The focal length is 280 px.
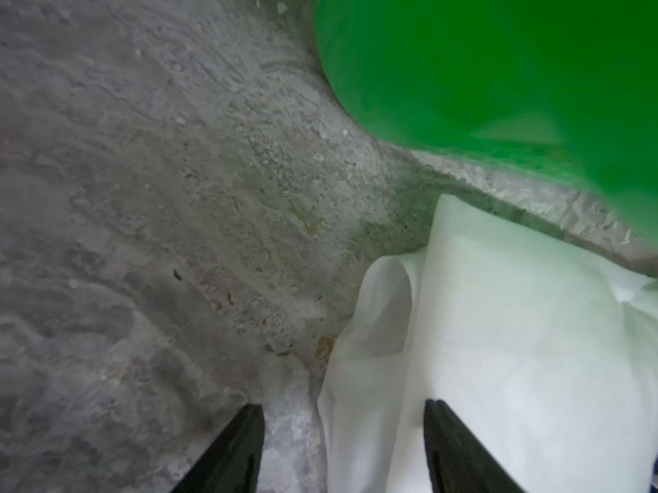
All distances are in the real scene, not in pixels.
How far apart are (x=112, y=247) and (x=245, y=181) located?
42 millimetres

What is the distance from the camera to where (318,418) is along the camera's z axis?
11.1 cm

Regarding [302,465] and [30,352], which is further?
[302,465]

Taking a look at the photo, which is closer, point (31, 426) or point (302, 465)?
point (31, 426)

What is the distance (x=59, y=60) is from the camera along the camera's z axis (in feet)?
0.252

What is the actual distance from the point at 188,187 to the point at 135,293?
3.4cm

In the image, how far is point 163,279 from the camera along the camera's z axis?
0.089 meters

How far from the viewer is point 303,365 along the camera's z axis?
10.7cm

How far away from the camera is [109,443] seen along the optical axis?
3.50 inches

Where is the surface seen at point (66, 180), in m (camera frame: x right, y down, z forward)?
(-0.071, -0.017, 0.080)

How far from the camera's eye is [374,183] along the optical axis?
0.108 m

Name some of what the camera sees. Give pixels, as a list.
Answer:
- white raincoat (533,342)
- blurred green basket (512,85)

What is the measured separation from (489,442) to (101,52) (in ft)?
0.634

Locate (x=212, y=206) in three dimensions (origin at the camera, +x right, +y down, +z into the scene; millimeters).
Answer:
(-37, -12, 91)

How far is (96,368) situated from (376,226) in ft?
0.330

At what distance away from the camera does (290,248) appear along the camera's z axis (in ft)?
0.330

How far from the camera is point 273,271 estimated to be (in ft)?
0.326
